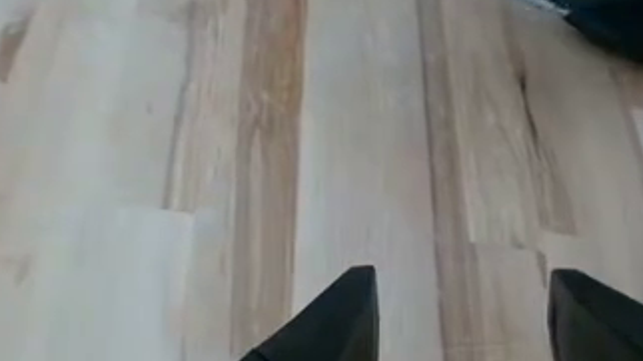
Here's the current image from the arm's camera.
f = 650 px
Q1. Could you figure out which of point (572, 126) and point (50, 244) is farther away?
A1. point (572, 126)

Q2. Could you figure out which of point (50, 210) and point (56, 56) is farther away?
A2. point (56, 56)

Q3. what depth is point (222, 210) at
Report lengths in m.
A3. 0.299

